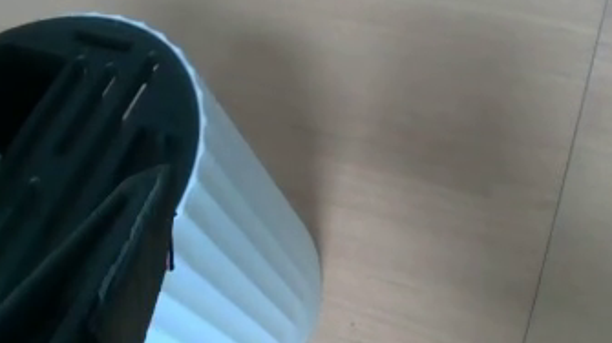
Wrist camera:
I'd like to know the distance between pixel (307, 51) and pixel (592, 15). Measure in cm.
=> 24cm
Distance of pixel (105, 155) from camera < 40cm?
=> Yes
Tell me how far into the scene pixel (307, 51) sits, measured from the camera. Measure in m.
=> 0.54m
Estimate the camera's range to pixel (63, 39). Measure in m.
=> 0.28m
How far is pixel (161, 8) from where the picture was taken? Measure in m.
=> 0.62m
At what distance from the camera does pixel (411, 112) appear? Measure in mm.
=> 484mm
